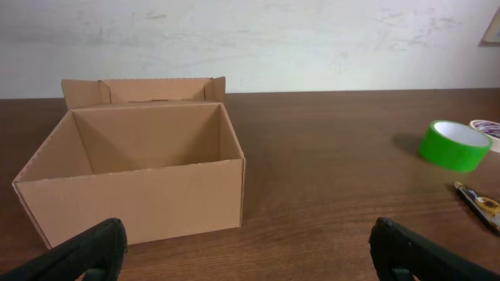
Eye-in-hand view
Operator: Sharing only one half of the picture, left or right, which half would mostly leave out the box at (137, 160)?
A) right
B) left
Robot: A) right
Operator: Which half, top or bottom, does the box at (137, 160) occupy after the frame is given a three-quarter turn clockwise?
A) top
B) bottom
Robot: B) bottom
